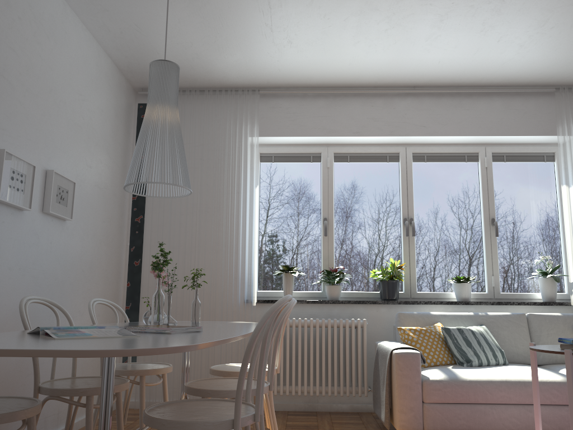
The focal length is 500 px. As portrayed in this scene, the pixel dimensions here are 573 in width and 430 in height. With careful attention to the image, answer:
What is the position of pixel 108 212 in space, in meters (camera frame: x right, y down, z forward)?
(-1.48, -0.09, 4.12)

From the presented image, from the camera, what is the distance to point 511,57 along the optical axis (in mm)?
4067

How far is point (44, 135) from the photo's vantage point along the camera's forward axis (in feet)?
10.2

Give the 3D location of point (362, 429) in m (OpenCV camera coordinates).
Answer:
(0.56, 1.50, 3.61)

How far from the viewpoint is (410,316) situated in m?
4.02

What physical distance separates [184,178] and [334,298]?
2.59m

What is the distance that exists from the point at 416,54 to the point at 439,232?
1.66m

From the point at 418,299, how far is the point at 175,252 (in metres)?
2.26

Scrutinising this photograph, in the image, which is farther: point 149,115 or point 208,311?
point 208,311

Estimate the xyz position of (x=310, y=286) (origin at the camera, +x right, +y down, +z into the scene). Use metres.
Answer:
(0.22, 0.59, 4.66)

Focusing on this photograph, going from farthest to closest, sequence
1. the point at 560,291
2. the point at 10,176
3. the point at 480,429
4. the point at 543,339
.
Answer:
the point at 560,291, the point at 543,339, the point at 480,429, the point at 10,176

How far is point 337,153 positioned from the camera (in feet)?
15.9

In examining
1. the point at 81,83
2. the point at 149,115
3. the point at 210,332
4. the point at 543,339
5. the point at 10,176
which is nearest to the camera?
the point at 210,332

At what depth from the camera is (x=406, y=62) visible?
418 centimetres

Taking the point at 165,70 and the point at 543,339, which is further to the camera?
the point at 543,339

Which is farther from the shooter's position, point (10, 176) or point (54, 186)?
point (54, 186)

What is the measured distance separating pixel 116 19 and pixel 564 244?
4.28 metres

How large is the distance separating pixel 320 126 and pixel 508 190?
1910 millimetres

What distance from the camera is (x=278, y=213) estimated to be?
15.7 feet

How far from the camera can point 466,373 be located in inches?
128

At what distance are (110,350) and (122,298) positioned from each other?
344 cm

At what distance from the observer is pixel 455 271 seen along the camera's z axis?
4.64 meters

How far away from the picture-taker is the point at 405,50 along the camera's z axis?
13.0 ft
